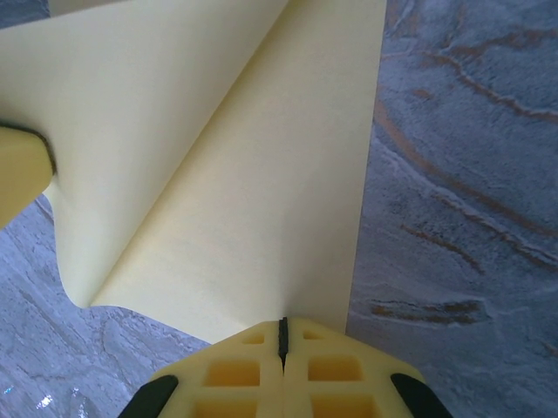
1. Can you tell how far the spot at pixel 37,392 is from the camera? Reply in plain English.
Measured from the camera, the spot at pixel 37,392 is 7.5 in away.
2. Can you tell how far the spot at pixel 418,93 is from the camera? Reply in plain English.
Measured from the camera, the spot at pixel 418,93 is 2.5 in away.
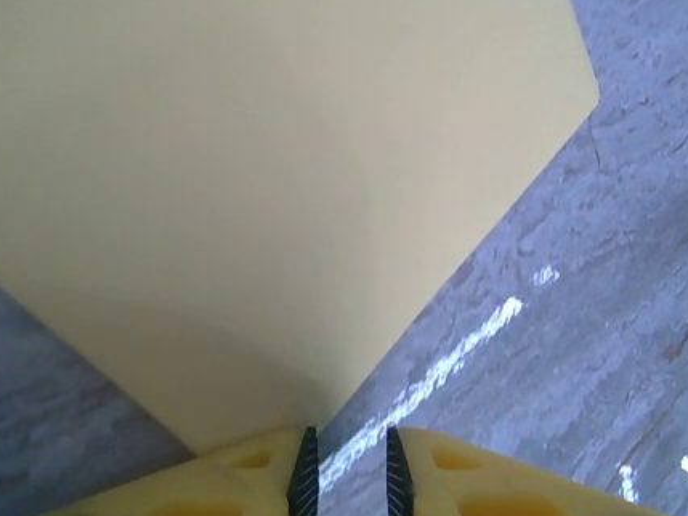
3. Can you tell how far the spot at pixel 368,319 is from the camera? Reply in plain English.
Measured from the camera, the spot at pixel 368,319 is 3.8 in away.
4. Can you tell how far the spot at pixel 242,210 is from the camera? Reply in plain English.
Measured from the camera, the spot at pixel 242,210 is 3.1 in away.
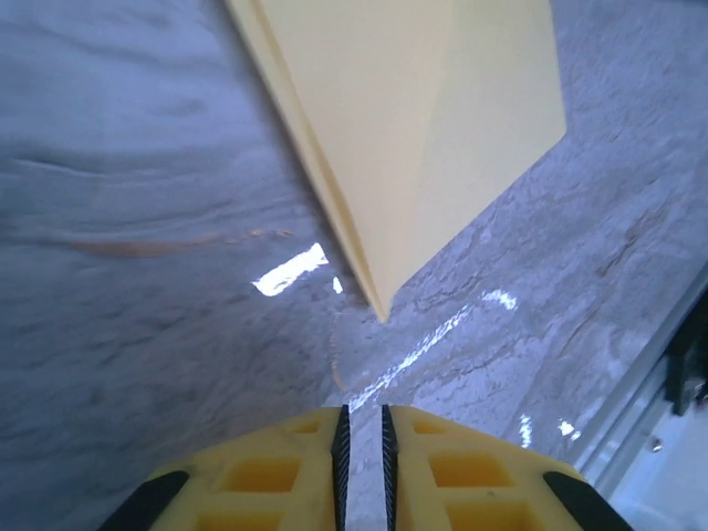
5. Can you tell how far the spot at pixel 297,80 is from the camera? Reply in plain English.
Measured from the camera, the spot at pixel 297,80 is 3.1 in away.
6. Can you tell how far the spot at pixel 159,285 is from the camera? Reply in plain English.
Measured from the camera, the spot at pixel 159,285 is 2.9 in away.
